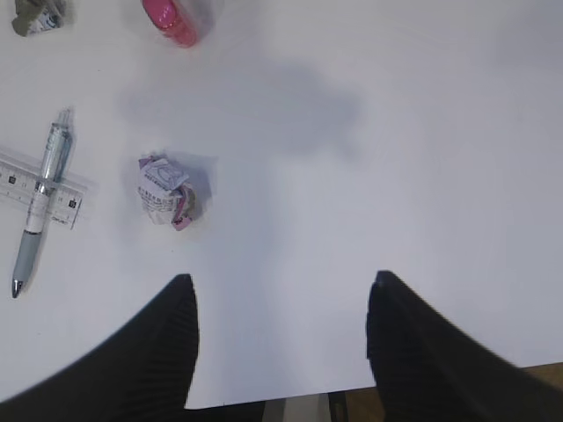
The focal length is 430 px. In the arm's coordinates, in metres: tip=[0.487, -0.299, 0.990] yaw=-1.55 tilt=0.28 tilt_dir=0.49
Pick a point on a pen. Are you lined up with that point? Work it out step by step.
Pen: pixel (59, 141)
Where the gripper would land: (308, 182)
Gap right in the picture ~ -0.185 m
Gap up in the picture ~ 0.027 m
Picture right, in the arm's axes = (cos(yaw), sin(yaw)) = (cos(-1.55), sin(-1.55)) = (0.021, -1.000)
Picture up, in the arm's axes = (-sin(yaw), cos(yaw)) = (1.000, 0.021)
Move = gap right * picture right + gap up * picture up = -0.185 * (0.021, -1.000) + 0.027 * (1.000, 0.021) = (0.023, 0.186) m
Target = tip + move = (0.487, -0.299) + (0.023, 0.186) = (0.510, -0.113) m
Distance to move = sqrt(0.023**2 + 0.186**2) = 0.187 m
Lined up (within 0.02 m)? 0.187 >= 0.02, so no
